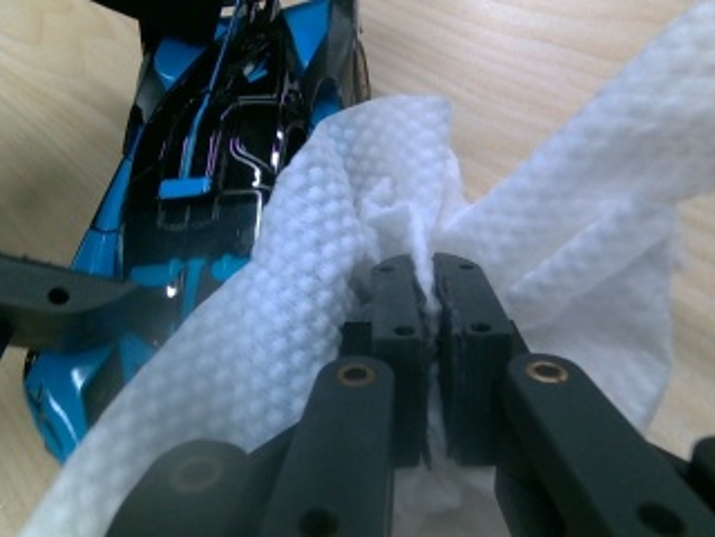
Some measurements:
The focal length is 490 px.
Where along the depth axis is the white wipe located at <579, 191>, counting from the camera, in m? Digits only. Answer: 0.077
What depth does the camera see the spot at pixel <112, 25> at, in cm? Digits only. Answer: 21.3
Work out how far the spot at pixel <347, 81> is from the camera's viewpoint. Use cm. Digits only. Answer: 13.1
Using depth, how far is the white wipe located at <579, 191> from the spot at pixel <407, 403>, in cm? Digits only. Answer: 4.4
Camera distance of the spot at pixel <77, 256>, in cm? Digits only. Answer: 11.6
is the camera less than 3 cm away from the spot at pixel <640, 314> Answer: No
